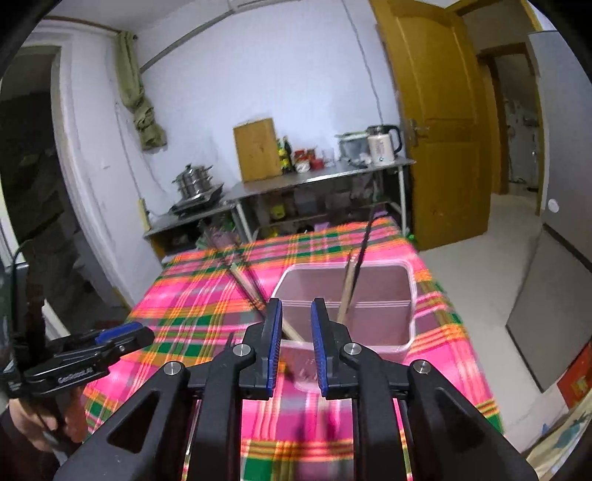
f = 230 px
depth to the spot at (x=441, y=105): 104 centimeters.
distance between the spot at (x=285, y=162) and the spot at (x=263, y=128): 30 centimeters.
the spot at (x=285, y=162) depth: 157 centimeters.
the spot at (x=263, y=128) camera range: 146 centimeters.
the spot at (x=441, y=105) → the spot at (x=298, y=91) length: 101 centimeters.
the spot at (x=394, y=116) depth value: 142 centimeters.
